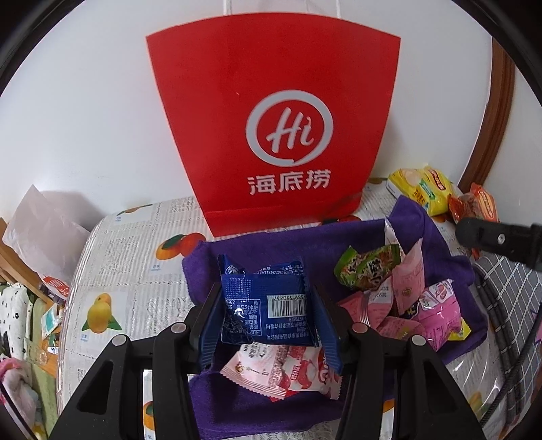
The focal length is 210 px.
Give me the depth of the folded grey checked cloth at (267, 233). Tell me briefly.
I can't tell, because I don't see any folded grey checked cloth.
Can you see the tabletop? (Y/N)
Y
